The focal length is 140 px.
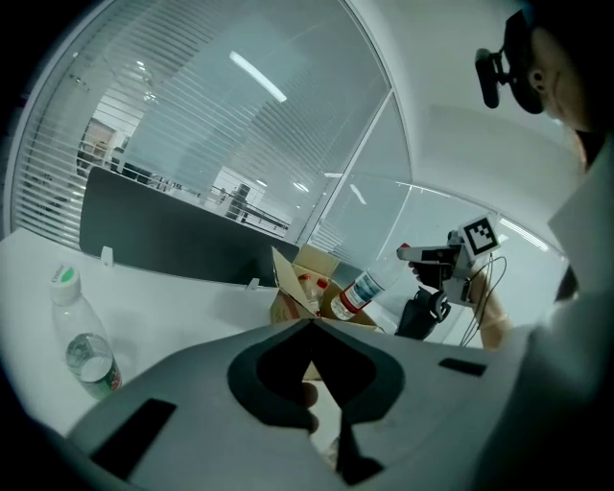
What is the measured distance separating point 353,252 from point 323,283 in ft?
2.851

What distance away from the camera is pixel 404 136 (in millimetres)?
1051

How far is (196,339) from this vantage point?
0.823 feet

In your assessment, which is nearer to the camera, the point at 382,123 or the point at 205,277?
the point at 205,277

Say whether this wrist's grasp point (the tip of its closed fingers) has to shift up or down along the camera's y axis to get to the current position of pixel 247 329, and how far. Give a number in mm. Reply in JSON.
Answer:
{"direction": "down", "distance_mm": 200}

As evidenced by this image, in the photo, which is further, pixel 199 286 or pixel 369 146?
pixel 369 146

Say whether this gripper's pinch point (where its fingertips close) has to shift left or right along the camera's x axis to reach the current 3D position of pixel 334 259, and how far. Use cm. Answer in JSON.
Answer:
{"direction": "right", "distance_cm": 9.1}

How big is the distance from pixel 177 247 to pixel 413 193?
7.500 ft

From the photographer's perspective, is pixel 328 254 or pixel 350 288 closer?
pixel 350 288

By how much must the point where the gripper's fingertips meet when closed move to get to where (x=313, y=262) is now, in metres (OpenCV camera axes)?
(0.007, 0.011, 0.436)

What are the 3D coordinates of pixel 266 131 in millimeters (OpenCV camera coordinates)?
(-159, -422, 443)

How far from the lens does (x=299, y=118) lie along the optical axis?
48.2 centimetres

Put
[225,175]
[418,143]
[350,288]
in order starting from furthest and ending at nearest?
[418,143] > [225,175] > [350,288]

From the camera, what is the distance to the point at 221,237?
17.17 inches

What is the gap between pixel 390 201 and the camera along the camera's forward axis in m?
1.371

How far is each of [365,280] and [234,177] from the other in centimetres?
52.6

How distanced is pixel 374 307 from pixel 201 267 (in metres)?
1.514

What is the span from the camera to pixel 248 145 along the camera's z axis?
1.421ft

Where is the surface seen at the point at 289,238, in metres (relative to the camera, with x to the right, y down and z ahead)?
(-0.103, -0.037, 0.734)

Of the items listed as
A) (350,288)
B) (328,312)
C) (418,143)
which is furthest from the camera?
(418,143)

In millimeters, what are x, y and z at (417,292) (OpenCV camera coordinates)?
(1023, 441, 1143)

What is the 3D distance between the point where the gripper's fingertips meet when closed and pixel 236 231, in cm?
45.1

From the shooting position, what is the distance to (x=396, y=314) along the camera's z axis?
1416 millimetres

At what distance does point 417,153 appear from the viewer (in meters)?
1.250

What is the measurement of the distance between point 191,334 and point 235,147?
0.572 m

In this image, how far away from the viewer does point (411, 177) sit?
155.3cm

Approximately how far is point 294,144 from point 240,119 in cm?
23.2
